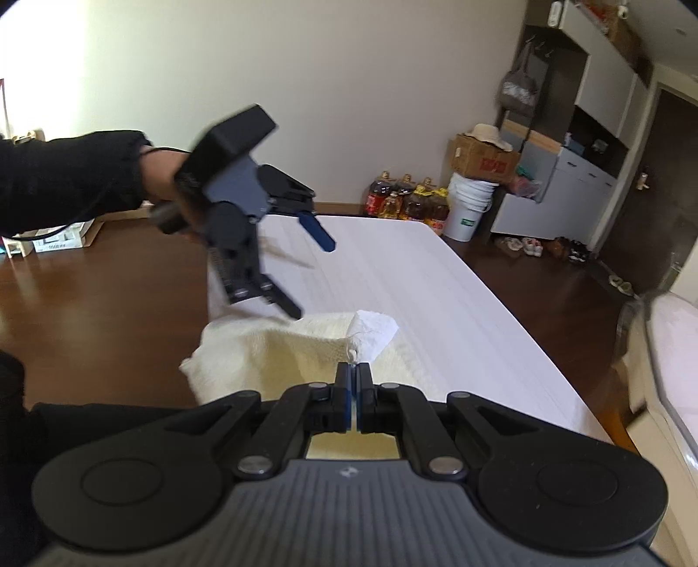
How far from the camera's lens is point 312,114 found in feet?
5.063

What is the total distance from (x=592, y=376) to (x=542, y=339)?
1.178 feet

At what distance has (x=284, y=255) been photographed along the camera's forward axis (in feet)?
1.308

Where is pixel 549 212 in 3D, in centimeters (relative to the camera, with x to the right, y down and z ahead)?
(155.7, -63.6, 213.3)

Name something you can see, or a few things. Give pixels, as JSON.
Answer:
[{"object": "black sleeve", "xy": [65, 174]}]

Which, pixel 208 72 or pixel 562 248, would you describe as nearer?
pixel 208 72

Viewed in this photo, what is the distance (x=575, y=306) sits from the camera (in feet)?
5.893

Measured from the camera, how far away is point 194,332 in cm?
109.3

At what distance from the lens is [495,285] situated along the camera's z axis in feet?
5.761

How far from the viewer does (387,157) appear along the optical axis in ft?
6.046

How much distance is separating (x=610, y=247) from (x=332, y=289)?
3.387 m

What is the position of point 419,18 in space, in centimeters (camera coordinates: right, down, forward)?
(38.6, -153.0, 128.7)

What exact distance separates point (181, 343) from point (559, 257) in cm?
275.3

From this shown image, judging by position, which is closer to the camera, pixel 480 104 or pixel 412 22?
pixel 412 22

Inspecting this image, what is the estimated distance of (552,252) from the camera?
2343mm

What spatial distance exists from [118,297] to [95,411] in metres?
1.094

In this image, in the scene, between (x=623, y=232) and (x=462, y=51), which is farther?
(x=623, y=232)

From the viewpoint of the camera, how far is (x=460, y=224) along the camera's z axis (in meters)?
1.995
